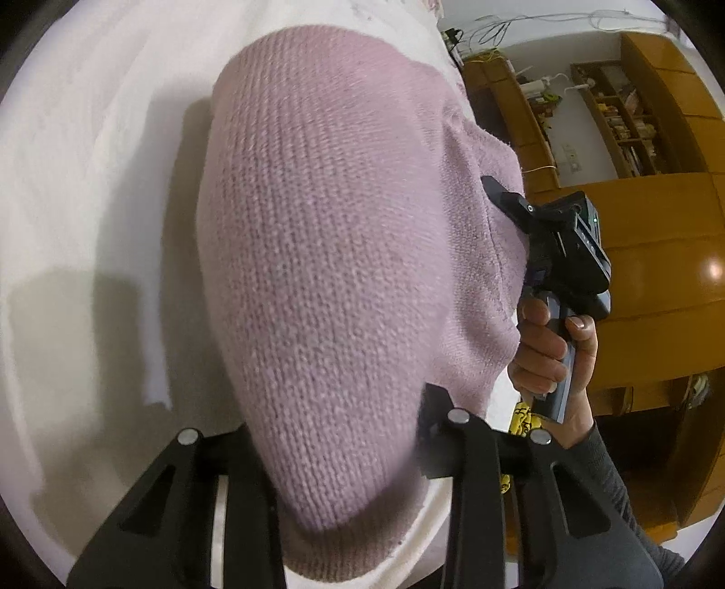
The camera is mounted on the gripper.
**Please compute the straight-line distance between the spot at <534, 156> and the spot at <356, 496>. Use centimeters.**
177.0 centimetres

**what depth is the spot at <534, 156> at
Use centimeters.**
124.1 centimetres

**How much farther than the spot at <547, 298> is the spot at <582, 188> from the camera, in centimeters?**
89.2 centimetres

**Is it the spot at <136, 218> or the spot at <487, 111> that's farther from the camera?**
the spot at <487, 111>

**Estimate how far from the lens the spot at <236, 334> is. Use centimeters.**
6.6 centimetres

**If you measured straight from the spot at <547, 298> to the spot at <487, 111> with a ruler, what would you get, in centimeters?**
182.6 centimetres

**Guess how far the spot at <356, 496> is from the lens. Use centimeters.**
6.1 centimetres

